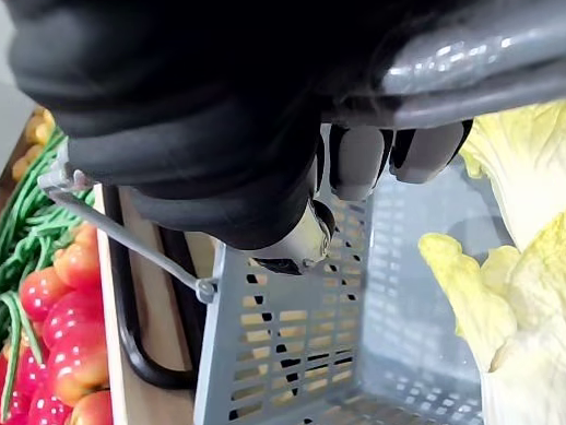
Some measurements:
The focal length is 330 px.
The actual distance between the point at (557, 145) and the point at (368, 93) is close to 21.3 cm.
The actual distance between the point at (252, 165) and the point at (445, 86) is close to 3.7 cm.
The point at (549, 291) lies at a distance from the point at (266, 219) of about 19.2 cm.
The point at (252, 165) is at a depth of 6.6 cm.
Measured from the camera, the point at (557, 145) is 20.7 cm away.
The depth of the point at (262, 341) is 27.7 cm.
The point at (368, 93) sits 6.5 cm from the camera.
